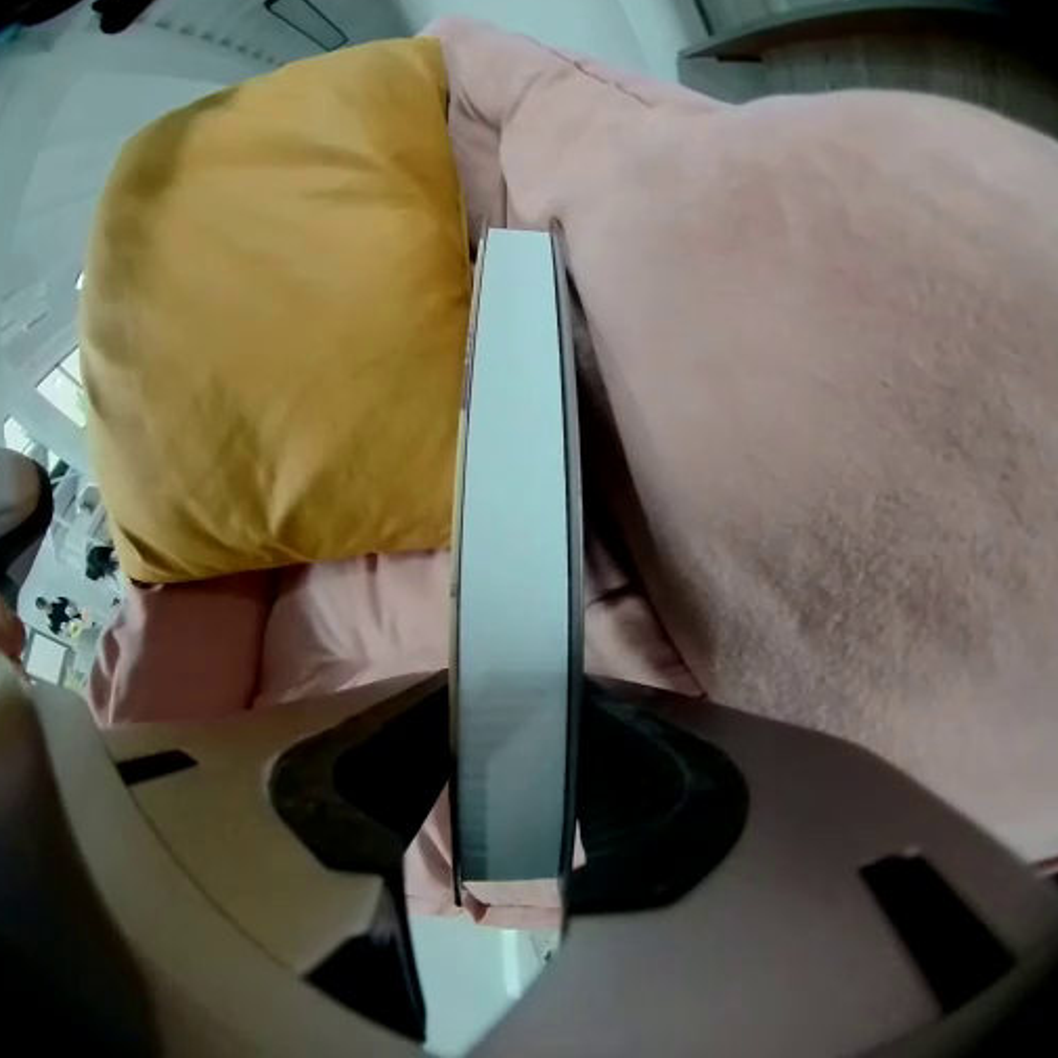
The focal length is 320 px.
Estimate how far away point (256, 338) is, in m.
0.146
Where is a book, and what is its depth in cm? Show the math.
Position in the image: (512, 512)
Endpoints: (451, 587), (581, 589)
Span in pixels = √((581 - 451)² + (589 - 587)²) = 130 px
Real span ≈ 3.5 cm
Distance = focal length · real span / span in pixels = 320 · 3.5 / 130 = 8.6 cm
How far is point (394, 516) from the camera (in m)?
0.218
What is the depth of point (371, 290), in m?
0.160
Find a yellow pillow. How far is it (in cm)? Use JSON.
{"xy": [279, 302], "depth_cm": 14.3}
